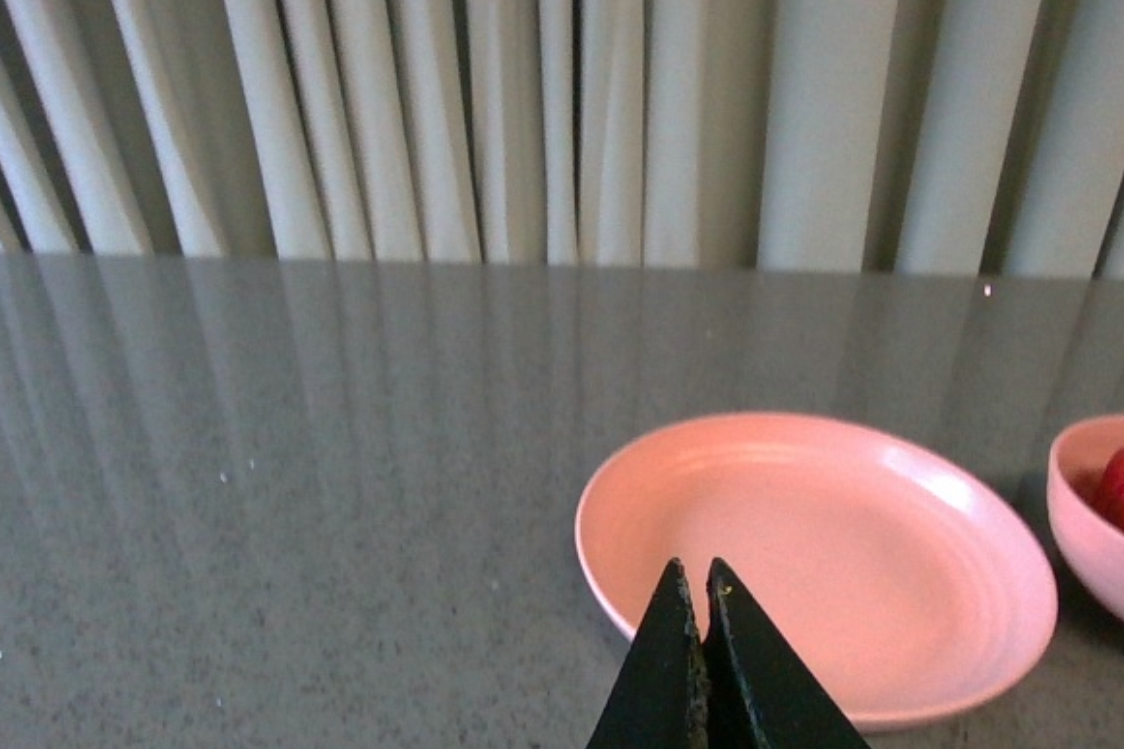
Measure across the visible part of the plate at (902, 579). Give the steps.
Actual span ≈ 19.5 cm
Edges: (598, 470), (1043, 649)
Span in pixels = √((1043 - 598)² + (649 - 470)²) = 480 px
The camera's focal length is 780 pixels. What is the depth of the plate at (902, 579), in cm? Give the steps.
Depth = focal length × actual span / span in pixels = 780 × 19.5 / 480 = 31.7 cm
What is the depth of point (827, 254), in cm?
71.6
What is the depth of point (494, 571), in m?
0.35
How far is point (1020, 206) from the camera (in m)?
0.70
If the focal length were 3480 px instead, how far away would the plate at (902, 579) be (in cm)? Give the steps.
Depth = focal length × actual span / span in pixels = 3480 × 19.5 / 480 = 141.4 cm
